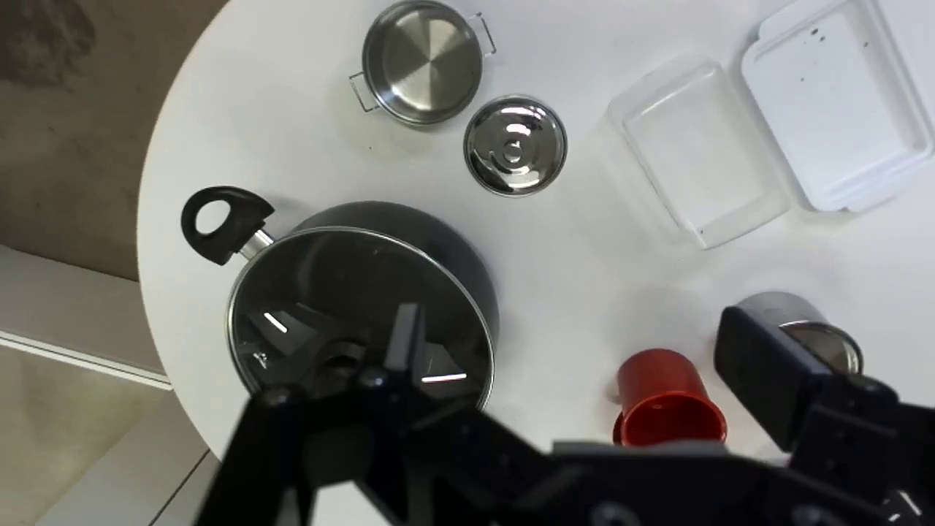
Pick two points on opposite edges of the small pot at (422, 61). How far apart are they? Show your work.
True size ≈ 10.3 cm
Opposite edges: (363, 44), (480, 79)
Size in pixels = √((480 - 363)² + (79 - 44)²) = 122 px
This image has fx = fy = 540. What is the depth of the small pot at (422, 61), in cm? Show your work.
Depth = focal length × true size / size in pixels = 540 × 10.3 / 122 = 45.6 cm
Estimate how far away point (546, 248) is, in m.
0.533
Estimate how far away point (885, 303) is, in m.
0.497
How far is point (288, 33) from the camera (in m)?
0.487
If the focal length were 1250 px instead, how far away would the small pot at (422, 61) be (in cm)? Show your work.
Depth = focal length × true size / size in pixels = 1250 × 10.3 / 122 = 105.5 cm
